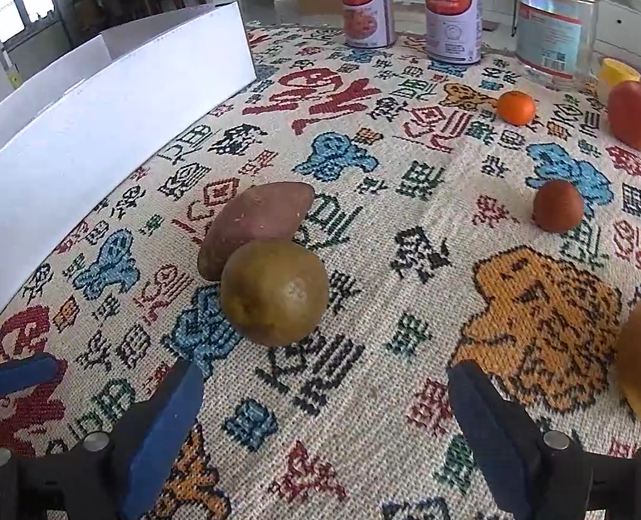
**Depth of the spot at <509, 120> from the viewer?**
26.7 cm

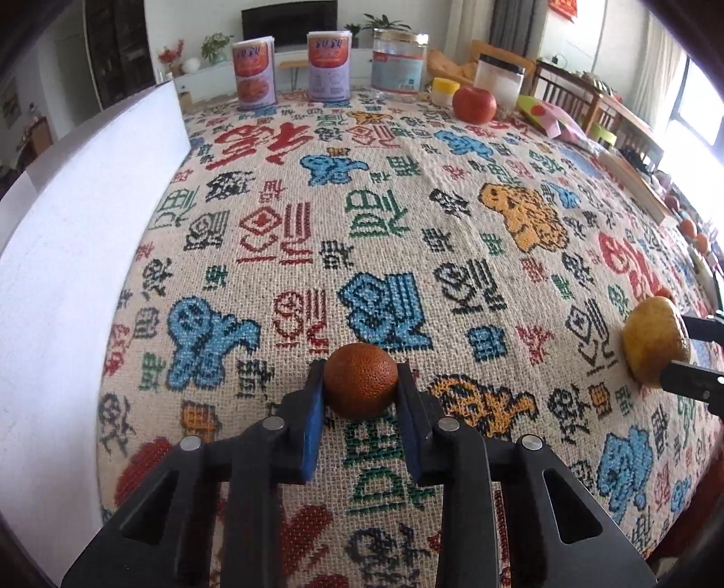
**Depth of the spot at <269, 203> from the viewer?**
20.0 cm

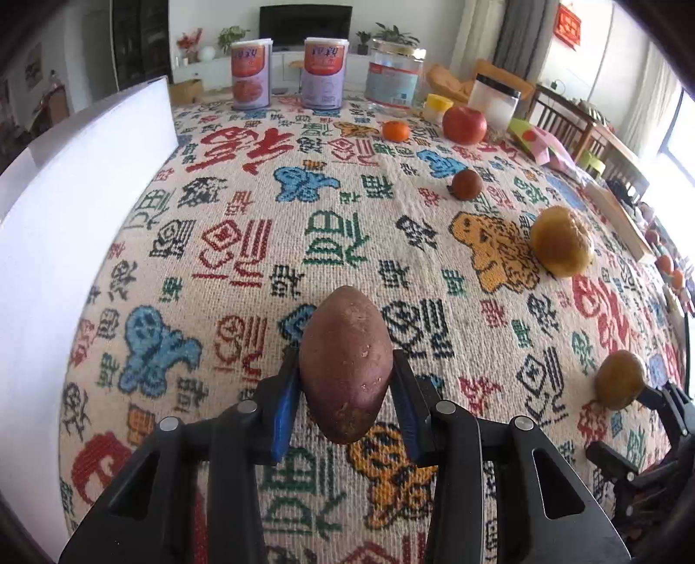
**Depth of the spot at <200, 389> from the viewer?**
11.9 cm

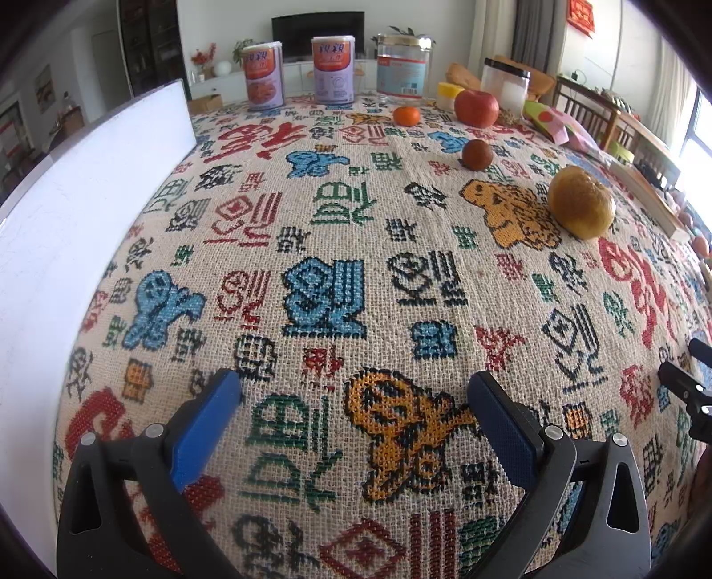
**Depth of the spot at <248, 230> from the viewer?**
17.4 cm

